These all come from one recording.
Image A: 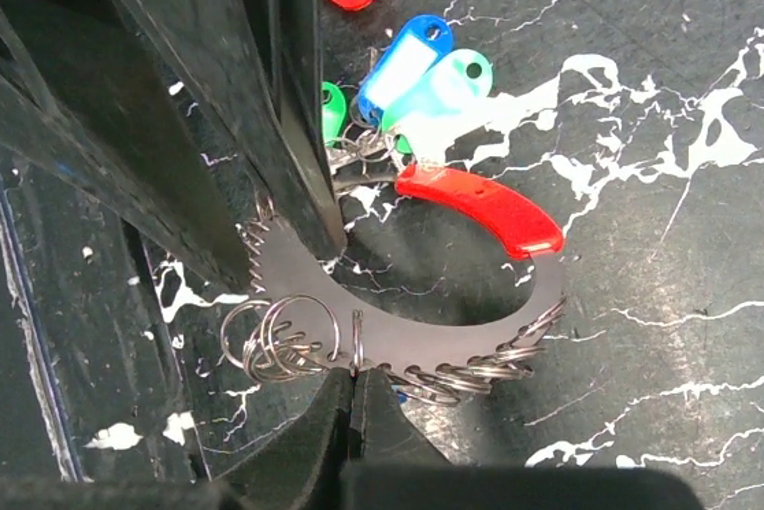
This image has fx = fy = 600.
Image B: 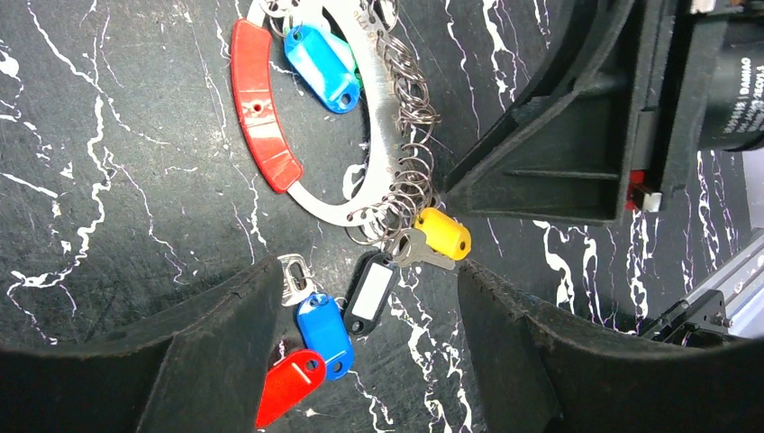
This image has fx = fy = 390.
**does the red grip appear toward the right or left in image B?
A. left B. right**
A.

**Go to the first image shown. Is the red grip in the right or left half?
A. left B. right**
B.

